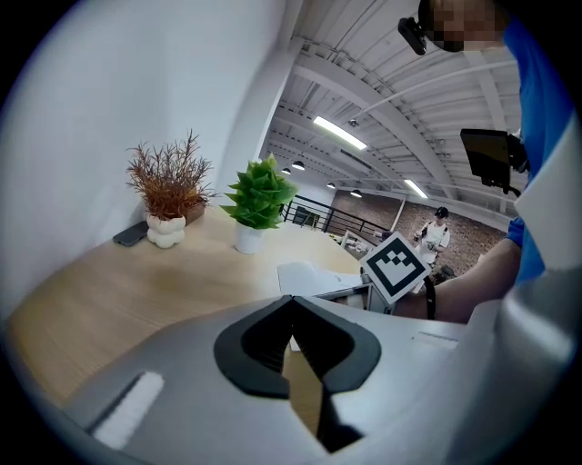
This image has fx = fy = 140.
how far is it the point at (x=314, y=150) to the point at (x=376, y=155)
In centimetres, please. Just the number.
218
Roughly how far is the point at (x=396, y=149) from the point at (x=282, y=137) in the actual scene? In centimetres, please. Just the number.
381
For this image, determine the depth of the point at (x=396, y=149). In centimetres, please. Just the number.
259
Checking: how far is the point at (x=282, y=137) from my camera right now? In centimetres, please. Just the number.
455
For the point at (x=376, y=155) and the point at (x=289, y=172), which is farther from the camera?
point at (x=289, y=172)
what is distance between the point at (x=195, y=215) and the point at (x=329, y=183)
In centimetres, please. Just the number.
523
